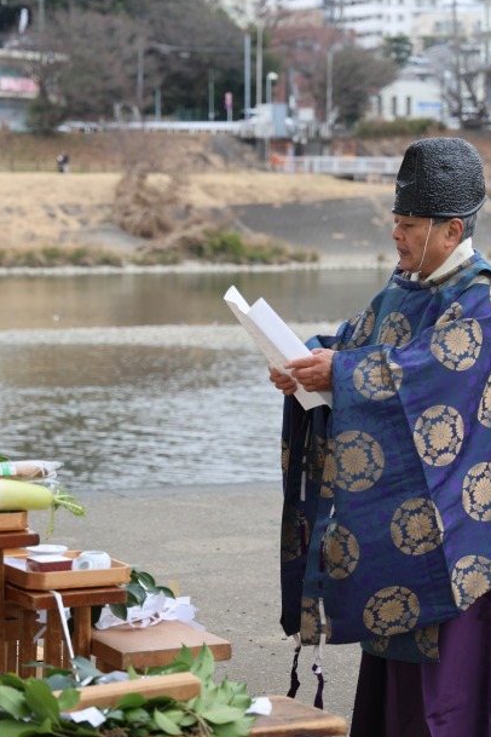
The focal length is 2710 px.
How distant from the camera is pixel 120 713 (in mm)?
4878

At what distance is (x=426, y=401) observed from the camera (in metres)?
6.63

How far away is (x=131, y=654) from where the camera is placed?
5.58 meters

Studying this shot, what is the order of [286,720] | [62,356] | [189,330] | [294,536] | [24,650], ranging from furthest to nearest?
1. [189,330]
2. [62,356]
3. [294,536]
4. [24,650]
5. [286,720]

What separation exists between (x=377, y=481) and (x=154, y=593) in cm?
75

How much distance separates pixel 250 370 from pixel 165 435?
10.4m

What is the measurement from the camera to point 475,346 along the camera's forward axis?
264 inches

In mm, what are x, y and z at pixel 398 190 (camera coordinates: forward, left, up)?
(6983, -393, 457)

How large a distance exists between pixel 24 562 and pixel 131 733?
1.10 metres

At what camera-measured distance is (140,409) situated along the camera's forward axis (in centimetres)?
2835

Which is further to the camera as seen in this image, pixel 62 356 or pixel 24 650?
pixel 62 356

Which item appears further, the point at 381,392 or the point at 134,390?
the point at 134,390

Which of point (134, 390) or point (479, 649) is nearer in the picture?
point (479, 649)

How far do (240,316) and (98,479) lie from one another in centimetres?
1349

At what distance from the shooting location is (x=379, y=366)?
667 centimetres

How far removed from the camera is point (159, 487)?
17664 millimetres

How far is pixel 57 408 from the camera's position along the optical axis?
2831 cm

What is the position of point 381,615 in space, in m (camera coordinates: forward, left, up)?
(6.66, -0.33, -0.61)

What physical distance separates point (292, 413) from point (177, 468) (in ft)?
46.9

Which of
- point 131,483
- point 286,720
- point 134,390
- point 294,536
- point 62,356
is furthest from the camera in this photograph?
point 62,356

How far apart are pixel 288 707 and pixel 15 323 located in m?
42.4

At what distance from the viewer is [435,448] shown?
6.61 m

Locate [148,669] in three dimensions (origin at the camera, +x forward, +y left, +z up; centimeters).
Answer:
(538, 19, -60)
